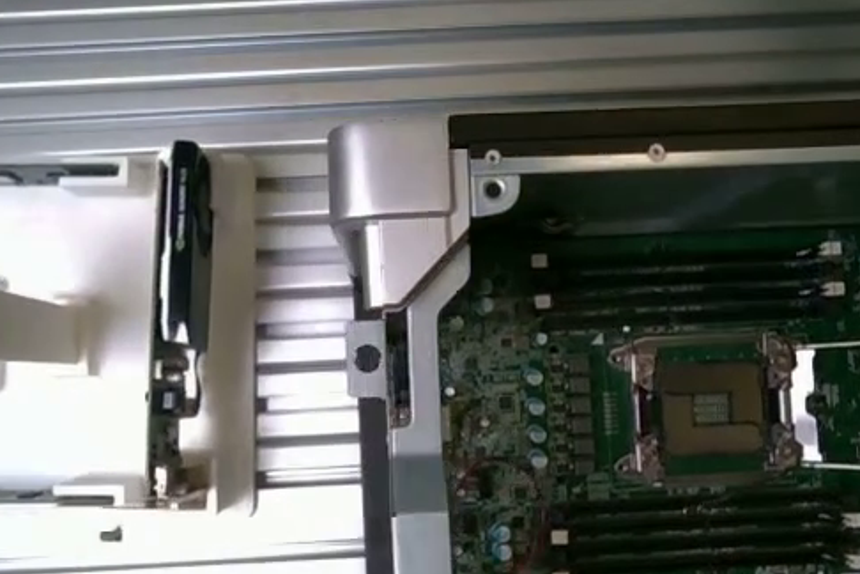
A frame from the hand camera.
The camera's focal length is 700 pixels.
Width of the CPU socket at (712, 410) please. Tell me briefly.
About 0.08 m.
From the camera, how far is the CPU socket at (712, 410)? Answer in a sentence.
I'd say 0.36 m.
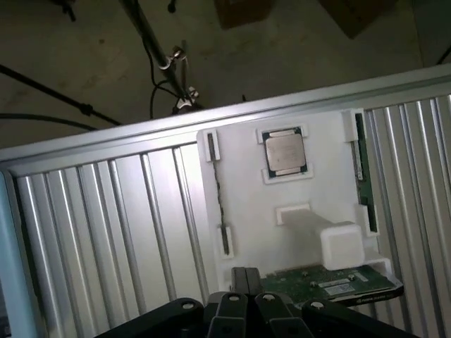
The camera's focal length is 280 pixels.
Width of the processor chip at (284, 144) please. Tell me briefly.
About 0.04 m.
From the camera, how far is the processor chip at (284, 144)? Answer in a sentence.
I'd say 0.31 m.
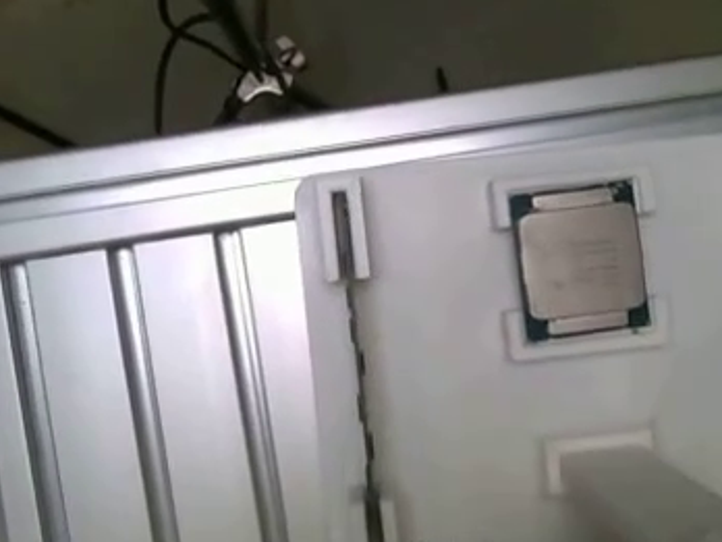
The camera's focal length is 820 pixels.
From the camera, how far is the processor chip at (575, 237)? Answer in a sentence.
I'd say 0.29 m.
